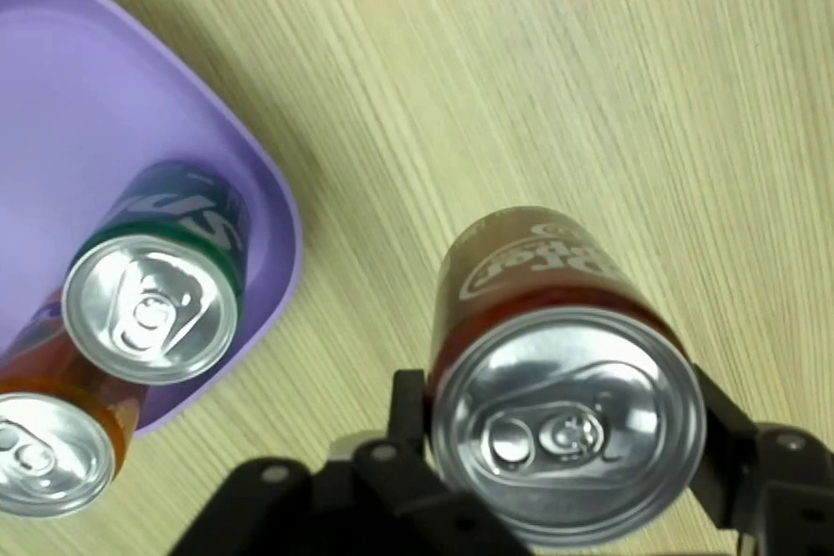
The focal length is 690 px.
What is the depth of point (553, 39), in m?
0.312
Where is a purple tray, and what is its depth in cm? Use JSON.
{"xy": [1, 105], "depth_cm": 28.8}
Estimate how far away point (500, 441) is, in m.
0.137
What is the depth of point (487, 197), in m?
0.340
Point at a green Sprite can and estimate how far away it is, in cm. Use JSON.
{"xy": [155, 279], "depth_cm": 22.0}
